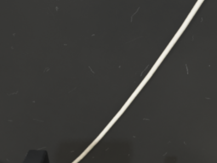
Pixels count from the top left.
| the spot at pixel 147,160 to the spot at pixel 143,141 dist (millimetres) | 23 |
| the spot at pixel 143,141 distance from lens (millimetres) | 224 |
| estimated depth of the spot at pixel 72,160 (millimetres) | 244 |
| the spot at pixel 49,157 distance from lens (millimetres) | 245 |
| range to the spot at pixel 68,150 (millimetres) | 238 |
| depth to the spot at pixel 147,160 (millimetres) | 235 |
